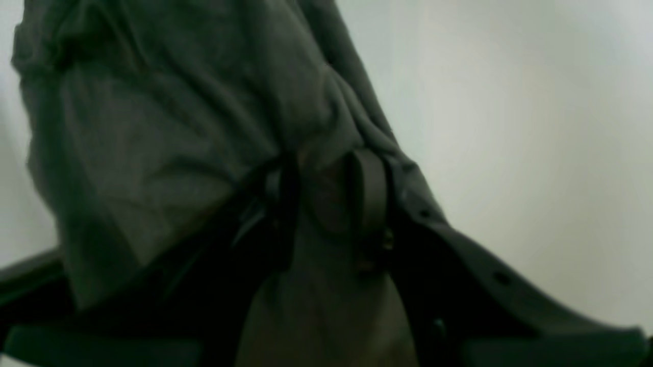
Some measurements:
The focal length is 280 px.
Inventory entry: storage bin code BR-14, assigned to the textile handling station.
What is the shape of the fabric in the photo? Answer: Irregular and crumpled, with folds.
Find the distance between the spot at pixel (217, 136) and the camera. (Unit: centimeters) Roughly is fine. Answer: 11
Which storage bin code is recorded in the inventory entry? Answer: The recorded storage bin code is BR-14.
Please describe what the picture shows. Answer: A blurry close-up shows dark gripper fingers reaching into a crumpled, dark grey-green cloth that lies on a pale, plain surface.
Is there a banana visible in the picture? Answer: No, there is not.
Between the spot at pixel (246, 144) and the spot at pixel (401, 182), which is further from where the shot was taken? Answer: spot at pixel (246, 144)
